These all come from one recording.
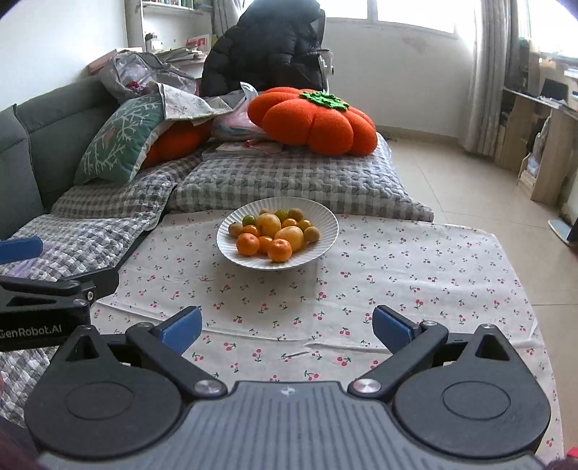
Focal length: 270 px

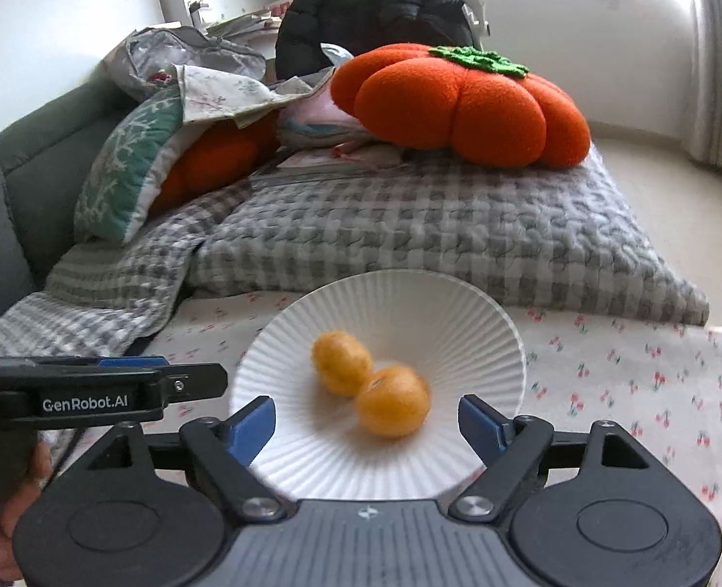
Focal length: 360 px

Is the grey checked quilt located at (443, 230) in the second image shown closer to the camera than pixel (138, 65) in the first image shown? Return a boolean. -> True
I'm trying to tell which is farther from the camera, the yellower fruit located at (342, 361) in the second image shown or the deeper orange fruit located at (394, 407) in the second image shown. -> yellower fruit
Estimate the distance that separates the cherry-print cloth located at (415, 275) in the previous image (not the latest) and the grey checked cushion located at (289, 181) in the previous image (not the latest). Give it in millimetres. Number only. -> 326
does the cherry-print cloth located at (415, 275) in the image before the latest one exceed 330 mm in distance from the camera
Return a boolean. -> True
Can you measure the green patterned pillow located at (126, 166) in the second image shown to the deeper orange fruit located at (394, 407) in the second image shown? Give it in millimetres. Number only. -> 518
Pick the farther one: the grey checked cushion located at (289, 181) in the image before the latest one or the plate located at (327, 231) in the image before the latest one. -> grey checked cushion
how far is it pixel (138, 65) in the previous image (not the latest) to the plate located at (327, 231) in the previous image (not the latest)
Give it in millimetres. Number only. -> 1166
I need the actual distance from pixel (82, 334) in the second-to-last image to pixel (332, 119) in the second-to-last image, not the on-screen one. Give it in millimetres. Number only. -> 645
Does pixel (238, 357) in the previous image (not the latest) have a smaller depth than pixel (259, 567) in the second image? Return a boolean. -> False
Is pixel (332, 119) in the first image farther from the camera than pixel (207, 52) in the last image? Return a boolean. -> False
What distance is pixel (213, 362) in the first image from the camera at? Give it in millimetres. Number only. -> 318
